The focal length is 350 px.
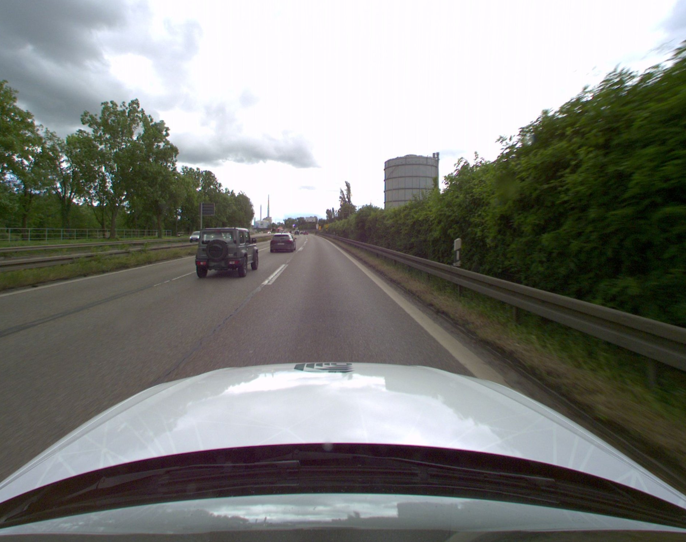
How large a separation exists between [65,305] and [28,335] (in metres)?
2.49

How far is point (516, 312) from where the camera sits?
559cm

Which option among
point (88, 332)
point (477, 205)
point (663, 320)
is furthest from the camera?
point (477, 205)

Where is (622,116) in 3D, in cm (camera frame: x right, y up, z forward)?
(278, 154, 359)

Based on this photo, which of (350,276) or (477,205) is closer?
(477,205)

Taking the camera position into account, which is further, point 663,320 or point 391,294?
point 391,294

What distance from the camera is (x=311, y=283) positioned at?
34.0 ft

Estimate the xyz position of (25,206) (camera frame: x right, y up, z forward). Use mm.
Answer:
(-32305, 6380, 33171)

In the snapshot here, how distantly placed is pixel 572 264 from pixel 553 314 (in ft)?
3.63

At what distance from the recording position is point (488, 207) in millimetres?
6258

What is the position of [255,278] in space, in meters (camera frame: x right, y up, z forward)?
(-2.93, -0.22, 11.63)

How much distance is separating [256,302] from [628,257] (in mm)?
6196

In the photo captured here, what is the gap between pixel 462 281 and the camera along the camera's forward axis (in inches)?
265

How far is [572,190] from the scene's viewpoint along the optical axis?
396cm

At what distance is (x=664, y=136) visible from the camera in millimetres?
3165

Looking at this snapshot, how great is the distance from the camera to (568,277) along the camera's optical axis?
502 centimetres

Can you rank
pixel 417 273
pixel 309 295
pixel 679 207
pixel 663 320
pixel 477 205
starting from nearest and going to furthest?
1. pixel 679 207
2. pixel 663 320
3. pixel 477 205
4. pixel 309 295
5. pixel 417 273

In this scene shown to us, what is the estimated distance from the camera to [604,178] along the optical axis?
153 inches

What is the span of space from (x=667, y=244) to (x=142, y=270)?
16261mm

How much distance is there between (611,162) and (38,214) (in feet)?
160

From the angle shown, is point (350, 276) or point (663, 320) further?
point (350, 276)

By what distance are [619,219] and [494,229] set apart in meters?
2.91

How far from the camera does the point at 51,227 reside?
142ft
